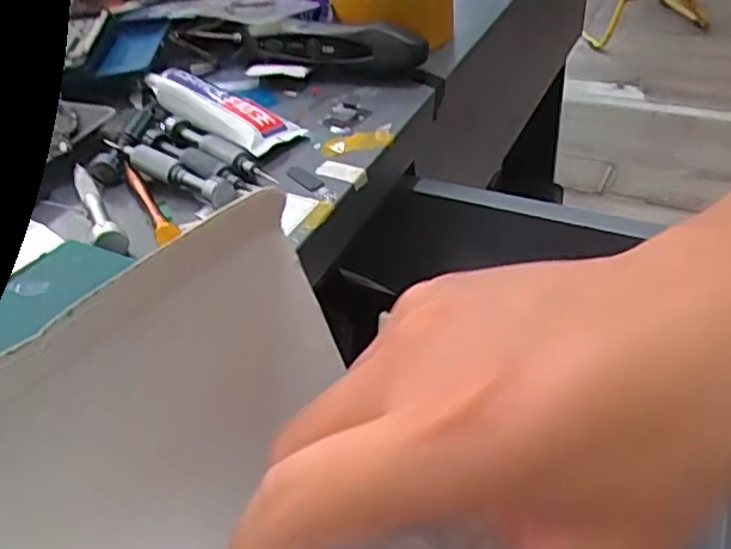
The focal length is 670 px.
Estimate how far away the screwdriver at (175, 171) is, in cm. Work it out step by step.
Edge pixels: (105, 140), (233, 200)
Real size parallel to the image plane: about 8.4 cm
Apparent size = sqrt((233 - 105)^2 + (200 - 140)^2) = 141 px
Distance from the camera = focal length * real size / apparent size = 670 * 8.4 / 141 = 39.9 cm
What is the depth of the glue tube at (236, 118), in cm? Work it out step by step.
Edge pixels: (148, 73), (285, 143)
Real size parallel to the image plane: about 10.4 cm
Apparent size = sqrt((285 - 148)^2 + (143 - 73)^2) = 154 px
Distance from the camera = focal length * real size / apparent size = 670 * 10.4 / 154 = 45.2 cm
